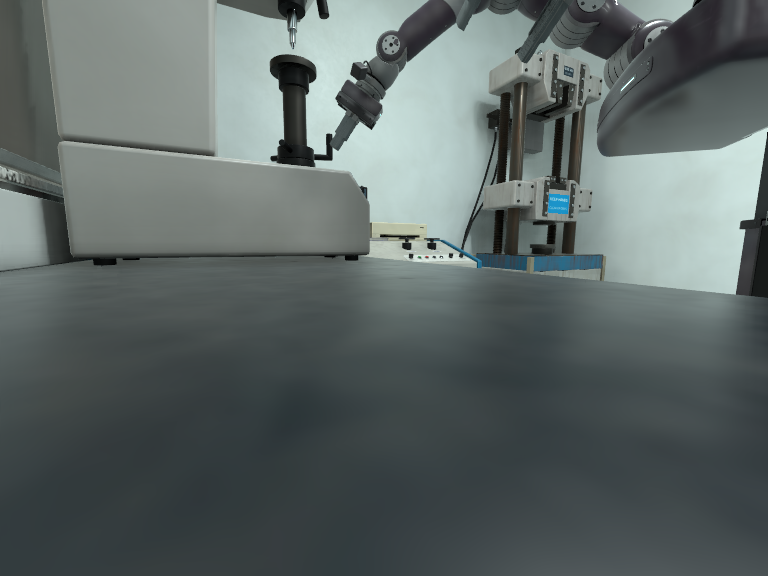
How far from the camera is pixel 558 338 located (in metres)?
0.144

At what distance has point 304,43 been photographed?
6.632ft

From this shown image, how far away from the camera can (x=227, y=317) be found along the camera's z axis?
0.181m

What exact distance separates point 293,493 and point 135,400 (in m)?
0.059

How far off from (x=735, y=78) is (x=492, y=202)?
2.093m

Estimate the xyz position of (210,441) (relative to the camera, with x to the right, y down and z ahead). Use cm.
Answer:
(-3.6, 3.2, 6.8)

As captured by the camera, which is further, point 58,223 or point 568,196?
point 568,196

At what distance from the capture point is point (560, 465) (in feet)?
0.202

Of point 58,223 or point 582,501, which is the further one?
point 58,223

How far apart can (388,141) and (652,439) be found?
2512 millimetres

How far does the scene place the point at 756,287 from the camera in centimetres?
55.5

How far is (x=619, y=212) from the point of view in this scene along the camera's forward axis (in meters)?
2.629

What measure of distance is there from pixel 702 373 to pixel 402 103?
8.589ft

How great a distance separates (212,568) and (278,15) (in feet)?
3.497

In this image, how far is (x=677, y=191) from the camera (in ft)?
7.504

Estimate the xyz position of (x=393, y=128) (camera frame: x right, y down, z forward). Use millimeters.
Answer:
(68, -1139, 2343)

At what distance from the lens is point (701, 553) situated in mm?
44

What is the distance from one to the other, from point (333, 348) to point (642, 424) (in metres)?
0.096

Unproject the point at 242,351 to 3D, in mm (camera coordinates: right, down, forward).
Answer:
(-54, 24, 124)

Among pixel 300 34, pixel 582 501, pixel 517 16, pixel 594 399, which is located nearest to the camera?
pixel 582 501

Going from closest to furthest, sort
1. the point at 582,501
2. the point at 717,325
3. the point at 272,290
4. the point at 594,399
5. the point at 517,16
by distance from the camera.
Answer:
1. the point at 582,501
2. the point at 594,399
3. the point at 717,325
4. the point at 272,290
5. the point at 517,16

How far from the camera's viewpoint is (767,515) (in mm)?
50

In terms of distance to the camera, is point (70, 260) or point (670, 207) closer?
point (70, 260)
